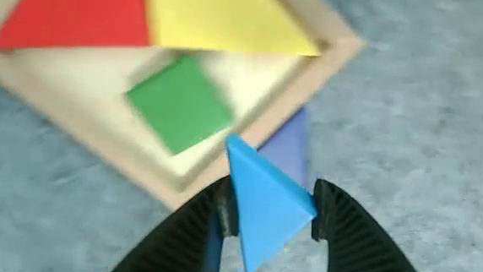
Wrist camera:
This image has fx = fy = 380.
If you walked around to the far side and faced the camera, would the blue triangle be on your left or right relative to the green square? left
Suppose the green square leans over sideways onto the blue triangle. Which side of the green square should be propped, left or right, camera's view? right
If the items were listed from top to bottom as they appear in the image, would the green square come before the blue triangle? yes
